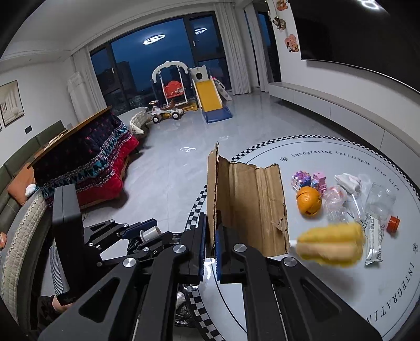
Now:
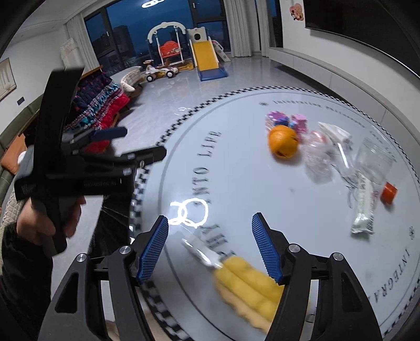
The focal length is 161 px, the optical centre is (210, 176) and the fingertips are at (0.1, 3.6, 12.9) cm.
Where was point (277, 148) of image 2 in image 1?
[306, 209]
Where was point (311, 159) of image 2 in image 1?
[332, 214]
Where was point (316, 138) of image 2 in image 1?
[335, 194]
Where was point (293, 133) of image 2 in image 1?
[317, 193]
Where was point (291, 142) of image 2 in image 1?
[317, 202]
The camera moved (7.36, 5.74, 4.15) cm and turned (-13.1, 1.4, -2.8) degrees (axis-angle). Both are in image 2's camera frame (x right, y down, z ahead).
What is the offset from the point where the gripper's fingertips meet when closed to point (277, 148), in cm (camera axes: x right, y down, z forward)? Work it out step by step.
Same point in image 1: (306, 209)
Lens distortion: too large to triangulate
Depth by eye ≈ 25.5 cm
Right of the camera ≈ 11.4 cm
Down from the camera ≈ -4.9 cm
From the fingertips = (right, down, depth) - fingertips = (11.4, -4.9, 25.5) - (0.1, 3.6, 12.9) = (11.3, -8.5, 12.6) cm
If I closed now, would that point be between the fingertips? no
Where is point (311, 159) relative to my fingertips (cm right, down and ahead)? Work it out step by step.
Same point in image 1: (332, 214)
Lens distortion: too large to triangulate
Depth by eye ≈ 23.0 cm
Right of the camera ≈ 16.8 cm
Down from the camera ≈ -3.0 cm
From the fingertips = (right, down, depth) - fingertips = (16.8, -3.0, 23.0) - (0.1, 3.6, 12.9) = (16.7, -6.6, 10.1) cm
If I closed now, would that point be between the fingertips? no
